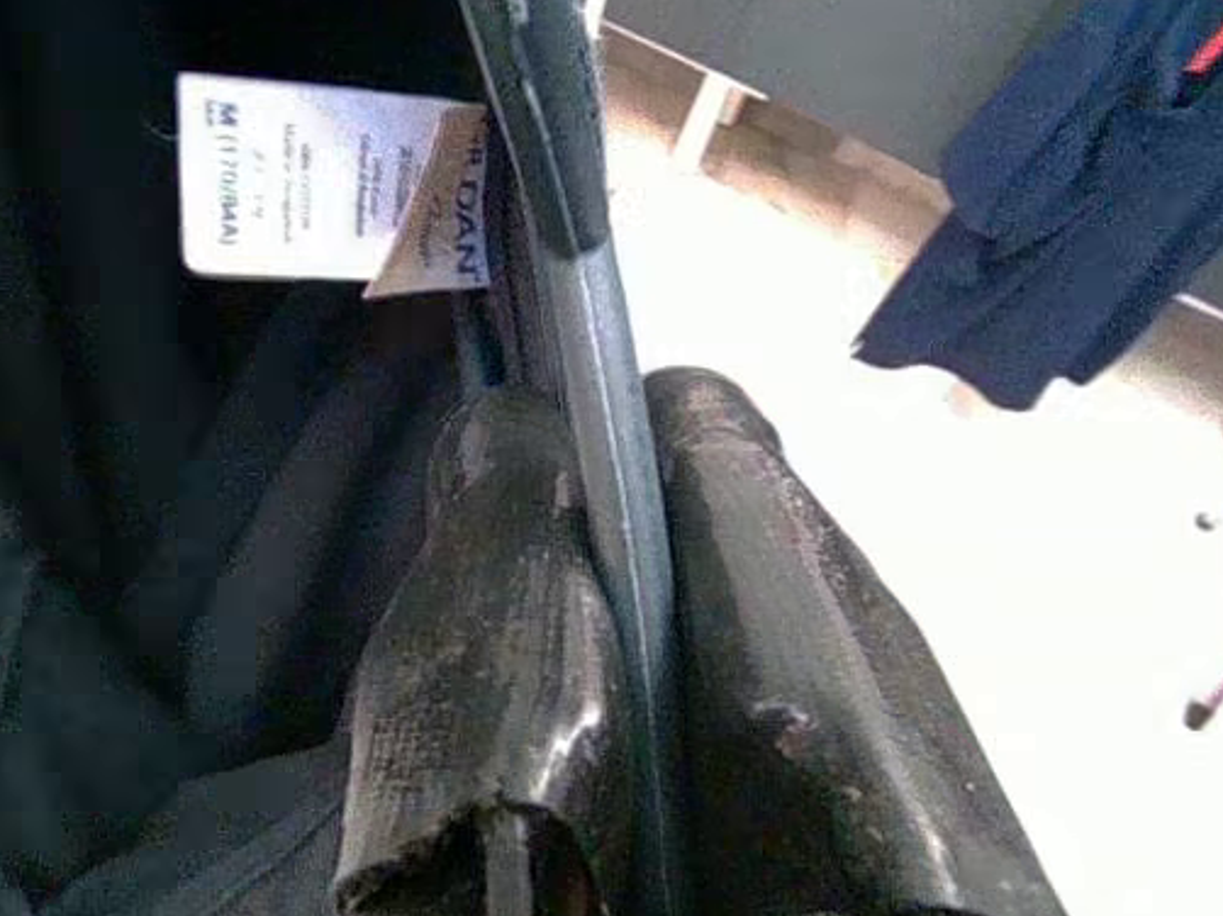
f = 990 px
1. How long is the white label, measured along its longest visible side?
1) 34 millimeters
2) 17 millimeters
1
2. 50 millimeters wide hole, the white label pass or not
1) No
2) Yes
2
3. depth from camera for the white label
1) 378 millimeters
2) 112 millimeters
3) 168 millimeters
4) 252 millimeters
2
